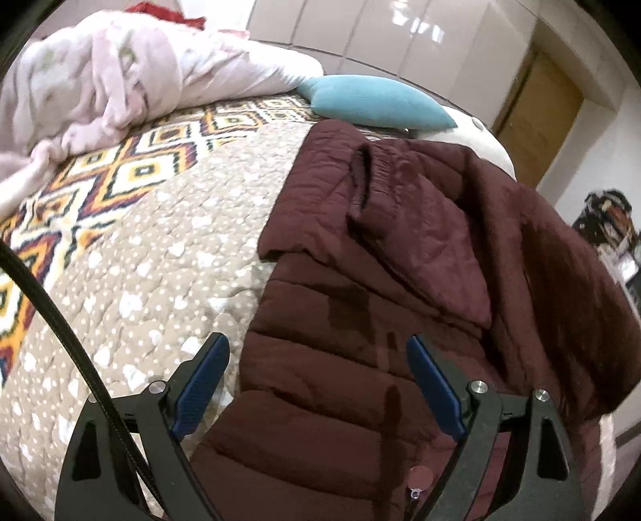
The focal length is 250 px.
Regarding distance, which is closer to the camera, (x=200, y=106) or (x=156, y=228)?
(x=156, y=228)

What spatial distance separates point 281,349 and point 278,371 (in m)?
0.012

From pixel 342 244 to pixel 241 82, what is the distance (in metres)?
0.563

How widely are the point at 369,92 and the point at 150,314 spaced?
653 millimetres

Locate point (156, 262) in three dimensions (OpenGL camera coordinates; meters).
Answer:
(-0.115, 0.003, -0.147)

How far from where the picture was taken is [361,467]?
0.277 ft

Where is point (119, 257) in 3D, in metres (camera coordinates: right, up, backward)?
(-0.147, 0.007, -0.138)

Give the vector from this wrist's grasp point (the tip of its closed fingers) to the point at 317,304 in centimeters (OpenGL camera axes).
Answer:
(-0.1, 1.4, -0.5)

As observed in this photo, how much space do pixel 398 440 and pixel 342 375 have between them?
0.157 feet

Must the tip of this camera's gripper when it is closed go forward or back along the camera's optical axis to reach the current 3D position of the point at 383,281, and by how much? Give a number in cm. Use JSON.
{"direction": "forward", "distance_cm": 2.5}

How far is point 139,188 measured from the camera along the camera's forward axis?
0.204 meters

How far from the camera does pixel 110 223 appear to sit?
162 mm

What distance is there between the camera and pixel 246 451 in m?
0.076

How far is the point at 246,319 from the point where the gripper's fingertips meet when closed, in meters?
0.045

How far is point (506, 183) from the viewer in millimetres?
185

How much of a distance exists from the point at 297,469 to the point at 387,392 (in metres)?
0.062

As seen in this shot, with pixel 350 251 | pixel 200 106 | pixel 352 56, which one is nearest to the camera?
pixel 350 251

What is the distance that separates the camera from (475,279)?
0.166 meters

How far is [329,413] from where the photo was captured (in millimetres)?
99

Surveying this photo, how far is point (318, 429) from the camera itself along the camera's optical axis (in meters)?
0.092

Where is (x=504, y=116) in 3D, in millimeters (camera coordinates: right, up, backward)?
(1950, 1583, -1659)

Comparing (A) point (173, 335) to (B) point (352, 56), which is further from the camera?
(B) point (352, 56)

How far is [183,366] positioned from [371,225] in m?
0.125

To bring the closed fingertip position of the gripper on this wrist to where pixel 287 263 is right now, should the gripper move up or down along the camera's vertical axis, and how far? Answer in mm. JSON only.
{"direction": "up", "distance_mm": 37}

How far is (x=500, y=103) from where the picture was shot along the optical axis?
1.220 meters

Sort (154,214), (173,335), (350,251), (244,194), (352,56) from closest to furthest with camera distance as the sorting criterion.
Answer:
(173,335) < (350,251) < (154,214) < (244,194) < (352,56)

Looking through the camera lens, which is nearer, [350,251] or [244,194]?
[350,251]
